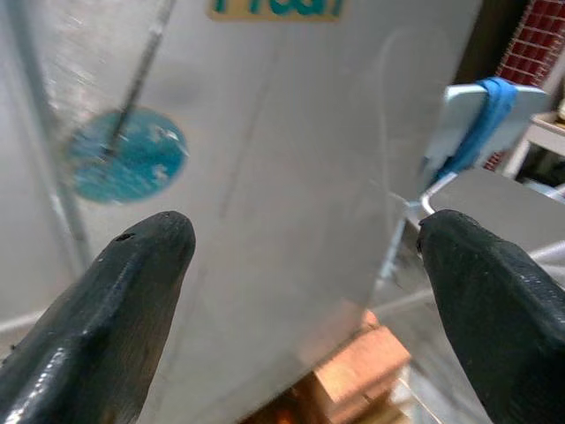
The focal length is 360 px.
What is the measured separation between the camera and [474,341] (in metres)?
0.077

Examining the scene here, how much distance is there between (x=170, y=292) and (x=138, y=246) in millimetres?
17

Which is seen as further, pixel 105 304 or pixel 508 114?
pixel 508 114

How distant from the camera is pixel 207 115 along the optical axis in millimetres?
246

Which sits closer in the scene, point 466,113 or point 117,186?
point 117,186

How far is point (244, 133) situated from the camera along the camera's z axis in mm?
276

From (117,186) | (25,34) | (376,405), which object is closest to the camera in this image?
(25,34)

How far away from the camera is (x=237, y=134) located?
27.3 cm

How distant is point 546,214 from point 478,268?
101.1 centimetres

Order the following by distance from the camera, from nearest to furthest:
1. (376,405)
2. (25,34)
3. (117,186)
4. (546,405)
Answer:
(546,405) → (25,34) → (117,186) → (376,405)

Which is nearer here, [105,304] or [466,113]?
[105,304]

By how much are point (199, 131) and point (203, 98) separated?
0.92 inches

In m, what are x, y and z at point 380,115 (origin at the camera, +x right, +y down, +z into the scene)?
(0.102, -0.096, 0.373)

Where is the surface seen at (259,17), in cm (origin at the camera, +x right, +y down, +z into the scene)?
(-1.5, -12.2, 22.9)

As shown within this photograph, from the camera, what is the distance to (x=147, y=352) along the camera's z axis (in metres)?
0.074

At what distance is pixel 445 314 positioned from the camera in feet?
0.292

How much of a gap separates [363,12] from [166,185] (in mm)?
203

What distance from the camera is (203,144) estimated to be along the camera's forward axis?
0.258 meters

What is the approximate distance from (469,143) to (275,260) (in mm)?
739

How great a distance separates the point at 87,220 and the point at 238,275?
173 mm

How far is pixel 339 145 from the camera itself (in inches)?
14.11

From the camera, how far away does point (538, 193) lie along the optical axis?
94.6 centimetres

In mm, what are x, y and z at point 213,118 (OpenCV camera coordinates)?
(-49, -62, 251)
